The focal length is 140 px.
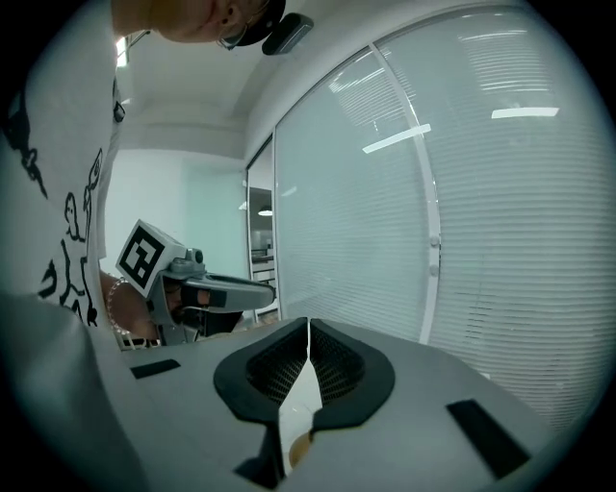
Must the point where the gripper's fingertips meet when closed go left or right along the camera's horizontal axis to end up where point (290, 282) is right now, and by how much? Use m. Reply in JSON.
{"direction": "left", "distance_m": 0.144}

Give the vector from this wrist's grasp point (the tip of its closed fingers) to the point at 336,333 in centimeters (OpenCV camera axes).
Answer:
(2.4, 0.0, -2.6)

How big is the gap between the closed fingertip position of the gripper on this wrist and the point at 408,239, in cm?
55.9

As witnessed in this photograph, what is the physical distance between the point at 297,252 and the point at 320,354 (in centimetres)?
98.2

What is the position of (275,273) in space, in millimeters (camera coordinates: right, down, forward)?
(-305, 249, 1321)

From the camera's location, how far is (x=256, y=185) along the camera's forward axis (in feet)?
7.035

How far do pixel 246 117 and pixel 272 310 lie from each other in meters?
3.579

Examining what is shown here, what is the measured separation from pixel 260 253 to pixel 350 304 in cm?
208.4

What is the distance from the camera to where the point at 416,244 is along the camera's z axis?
0.475m

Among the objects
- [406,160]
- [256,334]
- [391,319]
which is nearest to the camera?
[256,334]

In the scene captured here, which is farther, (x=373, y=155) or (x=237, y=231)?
(x=237, y=231)

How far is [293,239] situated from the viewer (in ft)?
3.633

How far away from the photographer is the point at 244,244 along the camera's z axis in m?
2.057

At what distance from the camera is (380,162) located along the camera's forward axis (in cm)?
55.6

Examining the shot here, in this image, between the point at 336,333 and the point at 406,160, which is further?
the point at 406,160

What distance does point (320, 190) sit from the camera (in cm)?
85.8

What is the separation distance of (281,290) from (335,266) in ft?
2.297

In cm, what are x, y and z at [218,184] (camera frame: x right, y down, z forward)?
(-129.3, -90.6, 181.2)

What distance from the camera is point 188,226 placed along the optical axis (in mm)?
1552

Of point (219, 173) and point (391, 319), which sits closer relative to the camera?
point (391, 319)

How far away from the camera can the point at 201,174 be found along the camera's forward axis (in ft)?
5.414

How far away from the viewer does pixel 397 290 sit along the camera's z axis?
0.531 m

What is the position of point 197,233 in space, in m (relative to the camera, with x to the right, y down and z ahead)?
(-1.447, -0.166, 1.630)

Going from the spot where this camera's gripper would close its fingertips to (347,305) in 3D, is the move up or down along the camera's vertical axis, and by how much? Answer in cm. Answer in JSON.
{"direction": "down", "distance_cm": 25.8}

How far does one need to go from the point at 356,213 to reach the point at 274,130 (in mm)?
1349

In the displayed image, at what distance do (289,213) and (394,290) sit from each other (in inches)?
35.34

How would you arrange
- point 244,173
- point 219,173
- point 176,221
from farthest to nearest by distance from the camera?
point 244,173 > point 219,173 > point 176,221
